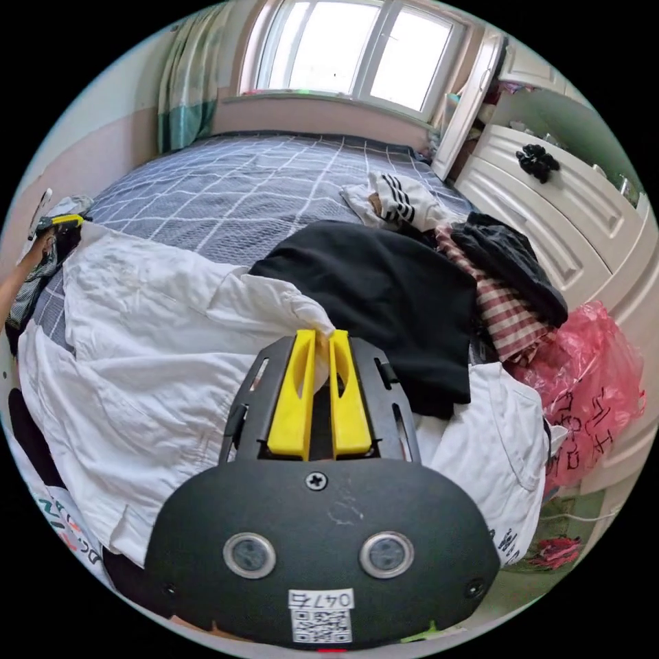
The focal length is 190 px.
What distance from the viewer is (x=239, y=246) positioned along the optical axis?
37.0 cm

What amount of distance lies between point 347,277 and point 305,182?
1.965 ft

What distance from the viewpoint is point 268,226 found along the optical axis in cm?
41.2

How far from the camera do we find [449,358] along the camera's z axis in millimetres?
225

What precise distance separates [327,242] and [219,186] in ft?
2.019

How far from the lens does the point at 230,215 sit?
0.425 m

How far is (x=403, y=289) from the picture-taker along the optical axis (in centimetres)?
25.9

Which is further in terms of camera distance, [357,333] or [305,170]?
[305,170]

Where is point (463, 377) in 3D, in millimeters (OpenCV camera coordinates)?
(160, 54, 201)

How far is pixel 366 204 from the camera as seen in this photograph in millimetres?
494

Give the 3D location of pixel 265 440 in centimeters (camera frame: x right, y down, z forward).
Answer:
(-2.4, 3.8, 6.0)

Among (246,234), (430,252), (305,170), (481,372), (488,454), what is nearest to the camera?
(488,454)

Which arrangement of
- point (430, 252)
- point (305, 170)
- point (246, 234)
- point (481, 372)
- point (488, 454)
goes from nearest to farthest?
1. point (488, 454)
2. point (481, 372)
3. point (430, 252)
4. point (246, 234)
5. point (305, 170)

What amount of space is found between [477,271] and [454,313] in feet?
0.499

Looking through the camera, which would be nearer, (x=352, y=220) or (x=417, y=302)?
(x=417, y=302)

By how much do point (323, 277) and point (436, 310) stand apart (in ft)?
0.554

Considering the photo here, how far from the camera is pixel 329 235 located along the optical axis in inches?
12.15

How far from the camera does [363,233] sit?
1.001ft

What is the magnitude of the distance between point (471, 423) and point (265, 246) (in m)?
0.468

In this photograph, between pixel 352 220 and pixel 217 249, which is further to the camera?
pixel 352 220

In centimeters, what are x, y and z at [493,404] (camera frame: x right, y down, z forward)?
(19.8, 8.7, 17.9)

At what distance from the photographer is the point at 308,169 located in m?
0.683

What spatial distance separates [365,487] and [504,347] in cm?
37.7
